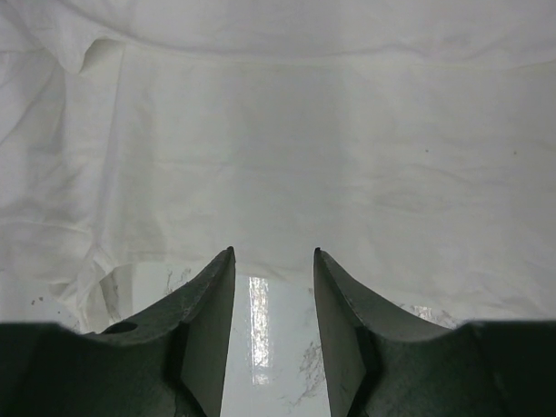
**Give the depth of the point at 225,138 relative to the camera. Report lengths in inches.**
~13.1 inches

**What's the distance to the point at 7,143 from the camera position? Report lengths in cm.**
~39.7 centimetres

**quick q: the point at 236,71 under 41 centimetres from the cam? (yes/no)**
yes

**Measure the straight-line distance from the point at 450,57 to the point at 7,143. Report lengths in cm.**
~46.2 centimetres

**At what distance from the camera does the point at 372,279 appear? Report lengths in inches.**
~12.0 inches

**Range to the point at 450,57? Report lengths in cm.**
~28.6 centimetres

